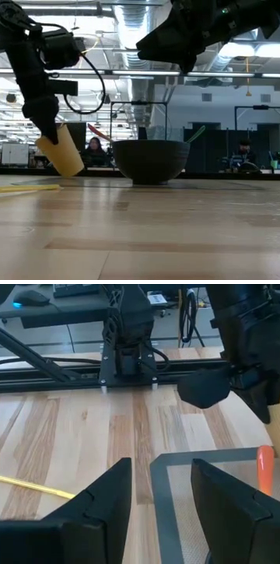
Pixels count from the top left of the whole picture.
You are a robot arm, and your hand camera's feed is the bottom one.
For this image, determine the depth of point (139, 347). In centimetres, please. 52.4 cm.
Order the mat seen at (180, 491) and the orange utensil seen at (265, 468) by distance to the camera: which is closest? The orange utensil.
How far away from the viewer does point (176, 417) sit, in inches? 18.2 in.
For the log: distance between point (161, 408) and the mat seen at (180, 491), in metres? 0.187 m.
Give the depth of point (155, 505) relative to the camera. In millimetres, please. 327 mm.
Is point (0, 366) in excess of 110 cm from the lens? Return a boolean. False
